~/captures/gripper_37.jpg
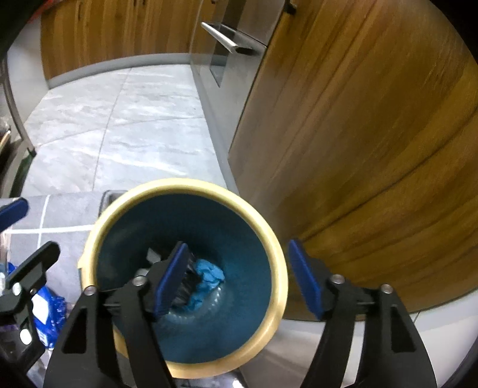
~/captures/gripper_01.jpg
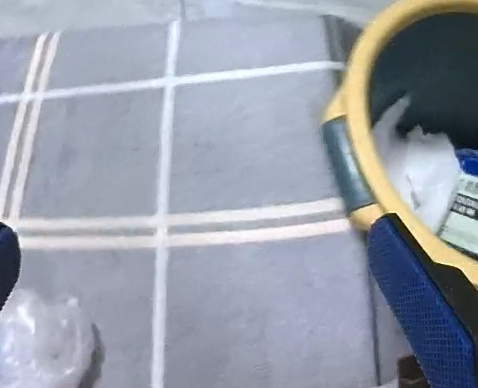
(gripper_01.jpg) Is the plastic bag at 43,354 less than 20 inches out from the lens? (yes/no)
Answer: yes
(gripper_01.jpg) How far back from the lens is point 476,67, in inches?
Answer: around 15.0 inches
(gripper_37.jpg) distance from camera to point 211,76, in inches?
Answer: around 22.6 inches
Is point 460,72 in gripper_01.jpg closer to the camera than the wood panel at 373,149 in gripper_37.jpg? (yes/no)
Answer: no
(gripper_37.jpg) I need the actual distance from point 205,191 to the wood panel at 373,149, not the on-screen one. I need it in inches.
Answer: around 8.4 inches
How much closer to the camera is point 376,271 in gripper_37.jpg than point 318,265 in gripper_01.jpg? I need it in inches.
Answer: 5.4 inches
